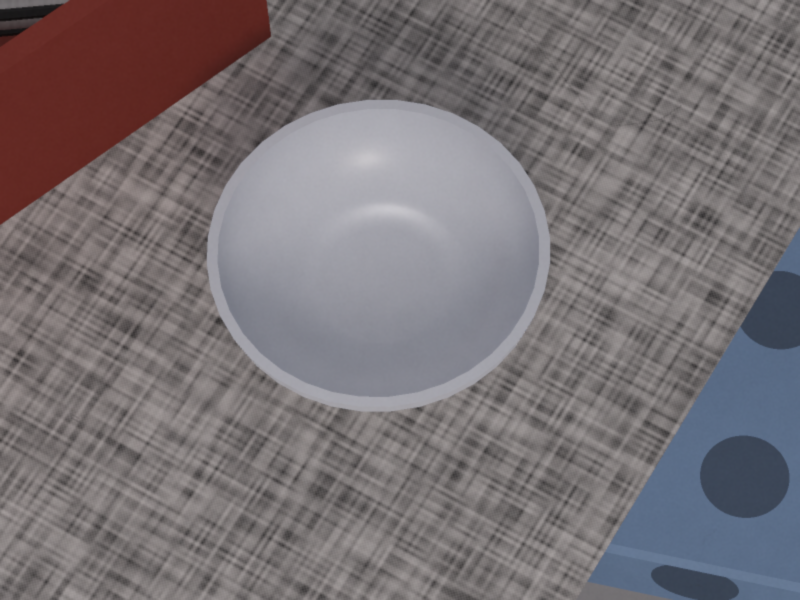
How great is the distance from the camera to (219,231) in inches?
37.37

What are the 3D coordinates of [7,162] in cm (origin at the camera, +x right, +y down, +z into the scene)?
(-11.2, -3.9, 95.7)

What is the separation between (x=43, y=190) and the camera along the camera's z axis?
98.4 cm

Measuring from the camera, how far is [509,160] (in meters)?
0.956

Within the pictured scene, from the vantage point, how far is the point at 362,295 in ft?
3.164

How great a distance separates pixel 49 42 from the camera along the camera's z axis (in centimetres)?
92.3

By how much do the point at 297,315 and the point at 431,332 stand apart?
0.039m

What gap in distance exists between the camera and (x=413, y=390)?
3.095 feet

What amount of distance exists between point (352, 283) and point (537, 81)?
3.43 inches

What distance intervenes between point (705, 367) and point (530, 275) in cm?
5.7

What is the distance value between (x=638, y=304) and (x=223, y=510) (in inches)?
5.25

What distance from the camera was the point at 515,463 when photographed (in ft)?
3.099

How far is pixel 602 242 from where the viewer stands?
0.974 m

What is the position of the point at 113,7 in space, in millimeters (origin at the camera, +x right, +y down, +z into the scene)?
(-79, -81, 932)

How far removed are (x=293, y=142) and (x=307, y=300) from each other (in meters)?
0.046

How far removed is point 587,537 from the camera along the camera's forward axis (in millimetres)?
934

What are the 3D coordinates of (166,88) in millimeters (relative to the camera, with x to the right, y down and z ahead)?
(-69, -62, 988)

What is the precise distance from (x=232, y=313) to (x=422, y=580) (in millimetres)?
92
